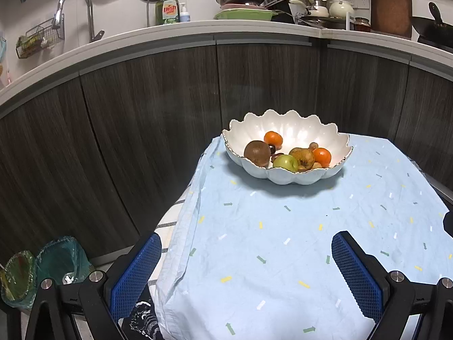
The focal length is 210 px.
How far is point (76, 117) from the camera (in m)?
0.407
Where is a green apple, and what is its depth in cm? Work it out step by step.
Pixel: (285, 161)
Edge pixels: (275, 159), (298, 165)
Size in the image = √((298 − 275)² + (165 − 159)²) = 24 px
Actual size ≈ 4.6 cm
Depth = focal length × actual size / size in the image = 210 × 4.6 / 24 = 40.2 cm
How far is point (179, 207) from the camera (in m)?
0.355
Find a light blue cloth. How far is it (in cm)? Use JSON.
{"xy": [217, 289], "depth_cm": 22.8}
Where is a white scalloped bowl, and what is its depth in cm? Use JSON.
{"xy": [298, 131], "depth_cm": 53.6}
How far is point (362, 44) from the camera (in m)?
0.524
